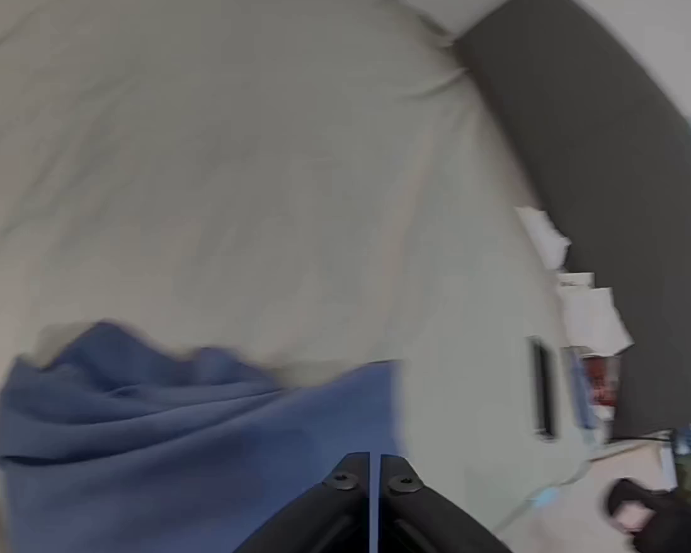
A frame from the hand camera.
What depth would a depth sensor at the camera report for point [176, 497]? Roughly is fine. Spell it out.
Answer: Fourteen centimetres.
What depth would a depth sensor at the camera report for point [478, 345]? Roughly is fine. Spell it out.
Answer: Thirty-seven centimetres.
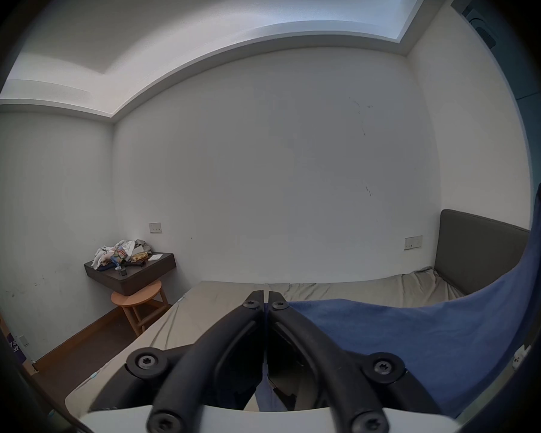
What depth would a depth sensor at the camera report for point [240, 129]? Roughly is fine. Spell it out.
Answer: One hundred eleven centimetres.
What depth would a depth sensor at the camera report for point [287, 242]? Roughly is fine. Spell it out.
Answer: One hundred seventeen centimetres.
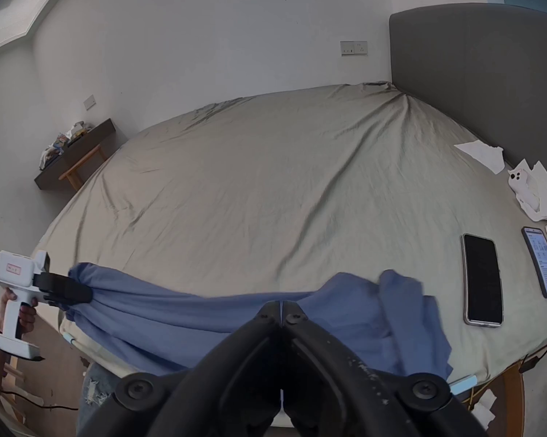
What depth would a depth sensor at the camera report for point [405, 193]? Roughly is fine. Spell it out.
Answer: Thirty-five centimetres.
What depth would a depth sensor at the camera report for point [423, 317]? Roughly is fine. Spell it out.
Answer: Nineteen centimetres.
